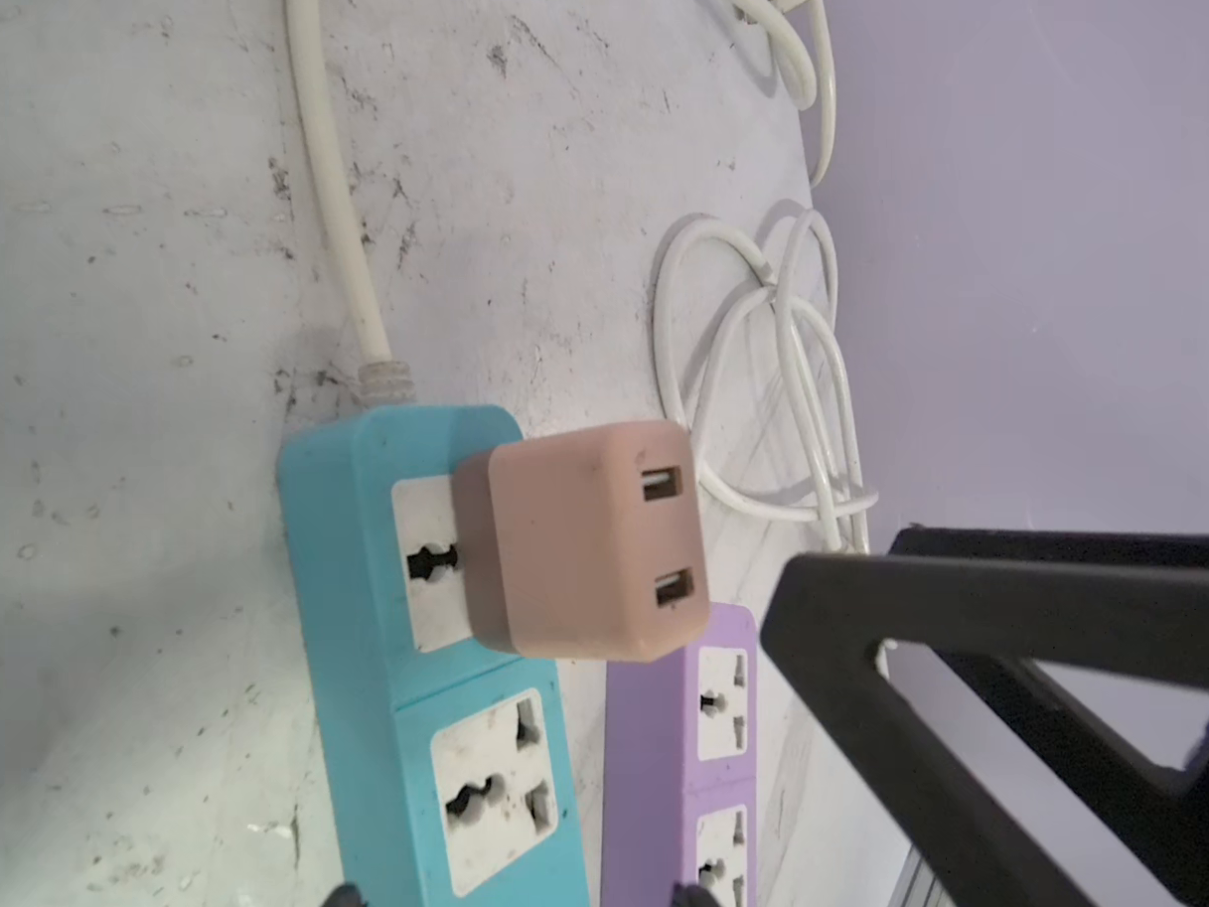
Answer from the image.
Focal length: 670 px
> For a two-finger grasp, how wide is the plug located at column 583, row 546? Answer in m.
0.051
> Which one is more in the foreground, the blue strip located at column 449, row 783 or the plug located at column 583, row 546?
plug
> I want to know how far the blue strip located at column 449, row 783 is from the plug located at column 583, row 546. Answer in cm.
5.8
